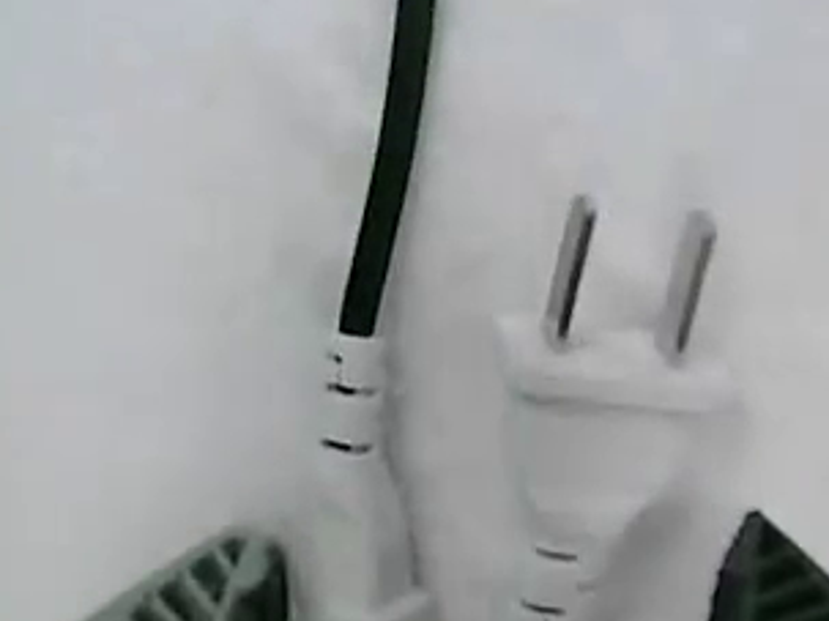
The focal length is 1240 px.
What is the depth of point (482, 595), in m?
0.155
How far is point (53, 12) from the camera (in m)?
0.173
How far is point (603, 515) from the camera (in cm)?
13.1
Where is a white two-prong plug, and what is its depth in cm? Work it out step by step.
Position in the image: (608, 403)
Endpoints: (509, 432), (695, 422)
Apparent span = √((695 - 509)² + (432 - 422)²) = 186 px
Actual span ≈ 1.9 cm
Depth = focal length × actual span / apparent span = 1240 × 1.9 / 186 = 12.7 cm
